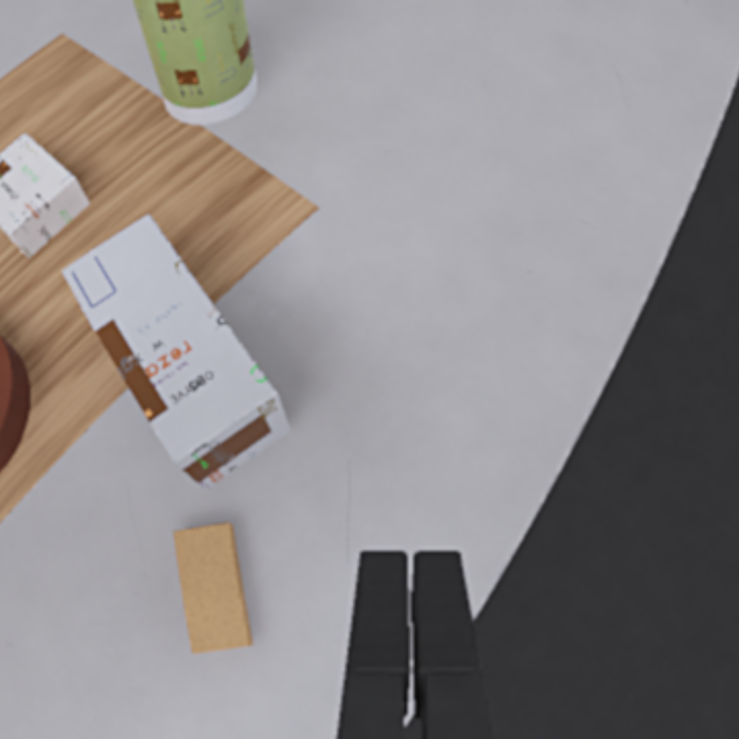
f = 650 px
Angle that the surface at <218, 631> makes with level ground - 0°
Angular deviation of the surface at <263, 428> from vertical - 0°
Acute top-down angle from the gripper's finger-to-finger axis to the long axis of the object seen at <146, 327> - 52°
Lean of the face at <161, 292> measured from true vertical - 90°
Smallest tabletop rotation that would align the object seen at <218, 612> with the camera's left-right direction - 79°
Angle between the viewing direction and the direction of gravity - 22°
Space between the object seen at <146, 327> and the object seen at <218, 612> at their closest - 0.8 inches
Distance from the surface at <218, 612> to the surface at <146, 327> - 5.3 inches
